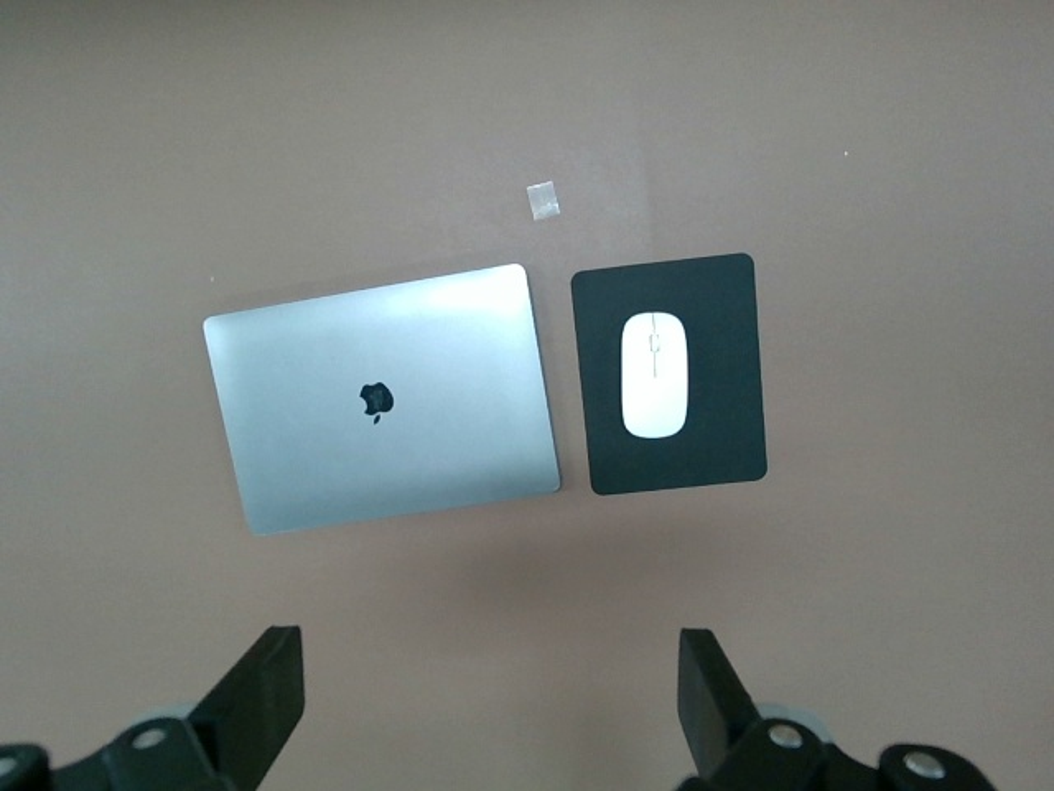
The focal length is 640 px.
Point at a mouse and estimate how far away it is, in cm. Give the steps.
Position in the image: (652, 336)
Opposite edges: (654, 312), (654, 437)
Size in pixels = 437 - 312 = 125 px
True size ≈ 11.4 cm
Distance from the camera = focal length × true size / size in pixels = 640 × 11.4 / 125 = 58.4 cm
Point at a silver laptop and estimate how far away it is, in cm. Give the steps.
Position in the image: (389, 399)
Opposite edges: (225, 429), (542, 376)
Size in pixels = √((542 - 225)² + (429 - 376)²) = 321 px
True size ≈ 30.1 cm
Distance from the camera = focal length × true size / size in pixels = 640 × 30.1 / 321 = 60.0 cm
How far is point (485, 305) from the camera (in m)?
0.569
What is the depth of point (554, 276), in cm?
57.5
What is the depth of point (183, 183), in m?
0.579
